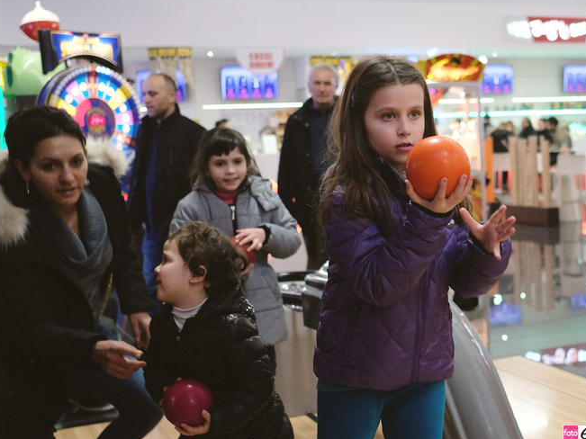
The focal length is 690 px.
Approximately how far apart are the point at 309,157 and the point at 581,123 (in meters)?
14.9

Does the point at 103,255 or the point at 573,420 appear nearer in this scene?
the point at 103,255

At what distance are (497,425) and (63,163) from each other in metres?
1.54

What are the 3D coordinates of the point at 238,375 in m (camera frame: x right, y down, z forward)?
(-0.13, 0.39, 1.72)

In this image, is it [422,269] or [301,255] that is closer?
[422,269]

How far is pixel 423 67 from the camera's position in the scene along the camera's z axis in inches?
324

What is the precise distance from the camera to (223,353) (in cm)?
174

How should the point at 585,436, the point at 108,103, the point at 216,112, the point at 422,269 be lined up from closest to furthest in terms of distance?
the point at 422,269 → the point at 585,436 → the point at 108,103 → the point at 216,112

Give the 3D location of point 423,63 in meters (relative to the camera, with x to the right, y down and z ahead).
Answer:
(1.58, -1.89, 8.32)

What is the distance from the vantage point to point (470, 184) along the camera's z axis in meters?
1.33

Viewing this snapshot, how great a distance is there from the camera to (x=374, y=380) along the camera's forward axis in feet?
4.83

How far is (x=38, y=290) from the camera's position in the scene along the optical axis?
1950 mm

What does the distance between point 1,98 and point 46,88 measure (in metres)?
2.20

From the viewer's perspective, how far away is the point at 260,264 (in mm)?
2785

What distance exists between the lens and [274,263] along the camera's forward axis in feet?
22.0

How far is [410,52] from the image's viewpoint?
1241 cm

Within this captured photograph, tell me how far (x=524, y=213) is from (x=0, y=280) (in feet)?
31.9

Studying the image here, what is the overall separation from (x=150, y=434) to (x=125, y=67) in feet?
33.4

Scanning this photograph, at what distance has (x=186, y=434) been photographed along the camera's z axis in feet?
5.60

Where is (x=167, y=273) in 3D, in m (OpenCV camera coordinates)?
(-0.33, 0.14, 1.81)

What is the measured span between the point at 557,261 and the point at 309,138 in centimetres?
409

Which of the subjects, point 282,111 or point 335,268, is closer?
point 335,268

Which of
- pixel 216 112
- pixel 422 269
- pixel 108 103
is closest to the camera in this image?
pixel 422 269
